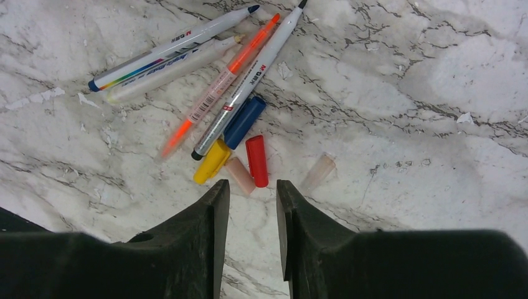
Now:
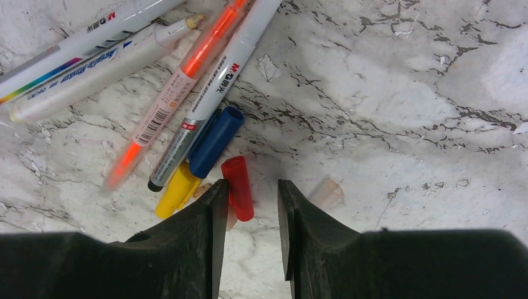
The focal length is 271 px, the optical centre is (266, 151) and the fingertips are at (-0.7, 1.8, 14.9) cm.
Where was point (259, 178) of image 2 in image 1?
[273, 153]
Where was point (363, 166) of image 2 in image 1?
[350, 145]
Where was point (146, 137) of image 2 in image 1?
[197, 116]
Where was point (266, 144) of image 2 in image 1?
[280, 126]
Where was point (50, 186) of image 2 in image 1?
[116, 157]
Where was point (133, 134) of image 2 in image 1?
[187, 114]
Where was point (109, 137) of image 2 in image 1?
[168, 117]
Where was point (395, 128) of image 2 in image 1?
[372, 116]
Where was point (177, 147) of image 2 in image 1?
[217, 123]
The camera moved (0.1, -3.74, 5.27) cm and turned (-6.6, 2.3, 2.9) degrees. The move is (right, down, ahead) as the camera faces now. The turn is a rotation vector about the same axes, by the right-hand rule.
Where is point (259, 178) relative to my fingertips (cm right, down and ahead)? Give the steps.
Same point in image 1: (273, 153)
Lens distortion: small
Corrected for the turn = (273, 153) rotated by (6.6, -2.3, -2.9) degrees = (261, 122)
Shift in y = 122 - 178 = -56 px
Pixels from centre = 122 - 151 = -29 px
Depth = (focal length * move down - pixels from centre * move ahead) / shift = (271 * (-3.74) - (-29) * 5.27) / (-56) = (-1013.54 - (-152.83)) / (-56) = -860.71 / (-56) = 15.4 cm
Right of the camera = (x - centre x) * depth / focal length = (259 - 266) * 15.4 / 271 = -0.4 cm
Down from the camera = (y - centre y) * depth / focal length = (178 - 151) * 15.4 / 271 = 1.5 cm
From the fingertips = (right, down, depth) - fingertips = (-0.4, 1.5, 15.4) - (-0.7, 1.8, 14.9) = (0.3, -0.3, 0.5) cm
Between the fingers? yes
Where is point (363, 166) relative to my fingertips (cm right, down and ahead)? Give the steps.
Same point in image 1: (350, 145)
Lens distortion: small
Corrected for the turn = (350, 145) rotated by (6.6, -2.3, -2.9) degrees = (338, 110)
Shift in y = 110 - 166 = -56 px
Pixels from centre = 110 - 151 = -41 px
Depth = (focal length * move down - pixels from centre * move ahead) / shift = (271 * (-3.74) - (-41) * 5.27) / (-56) = (-1013.54 - (-216.07)) / (-56) = -797.47 / (-56) = 14.2 cm
Right of the camera = (x - centre x) * depth / focal length = (363 - 266) * 14.2 / 271 = 5.1 cm
Down from the camera = (y - centre y) * depth / focal length = (166 - 151) * 14.2 / 271 = 0.8 cm
From the fingertips = (right, down, depth) - fingertips = (5.1, 0.8, 14.2) - (-0.7, 1.8, 14.9) = (5.8, -1.0, -0.7) cm
Between the fingers? no
